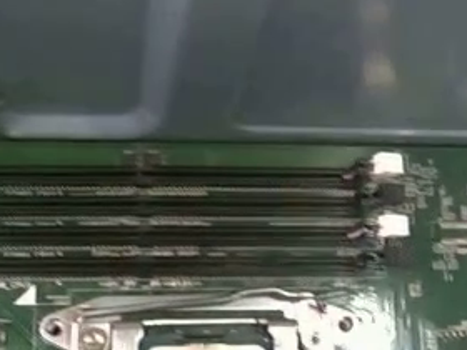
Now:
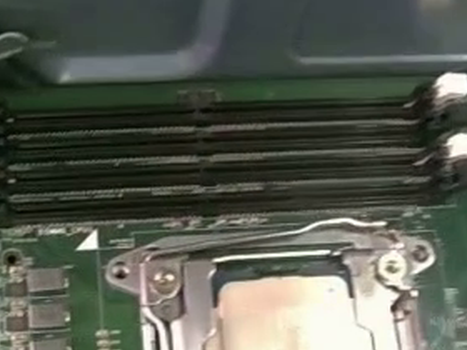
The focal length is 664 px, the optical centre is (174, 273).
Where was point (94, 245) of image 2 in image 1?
[31, 301]
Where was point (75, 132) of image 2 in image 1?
[21, 188]
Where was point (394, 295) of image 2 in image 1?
out of view
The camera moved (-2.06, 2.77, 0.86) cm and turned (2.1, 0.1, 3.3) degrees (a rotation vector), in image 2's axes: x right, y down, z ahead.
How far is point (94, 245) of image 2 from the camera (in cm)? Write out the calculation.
Same point in image 1: (31, 301)
Lens distortion: small
With the camera's turn undone = (31, 301) rotated by (-2.1, -0.1, -3.3) degrees = (32, 334)
Parallax in y = 334 - 245 = 89 px
Pixels from centre = 334 - 273 = 61 px
Depth = (focal length × move down - pixels from centre × move ahead) / parallax = (664 × 2.77 - 61 × 0.86) / 89 = (1839.28 - 52.46) / 89 = 1786.82 / 89 = 20.1 cm
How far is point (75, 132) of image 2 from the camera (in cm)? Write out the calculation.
Same point in image 1: (21, 188)
Lens distortion: small
With the camera's turn undone = (21, 188) rotated by (-2.1, -0.1, -3.3) degrees = (16, 222)
Parallax in y = 222 - 132 = 90 px
Pixels from centre = 222 - 273 = -51 px
Depth = (focal length × move down - pixels from centre × move ahead) / parallax = (664 × 2.77 - (-51) × 0.86) / 90 = (1839.28 - (-43.86)) / 90 = 1883.14 / 90 = 20.9 cm
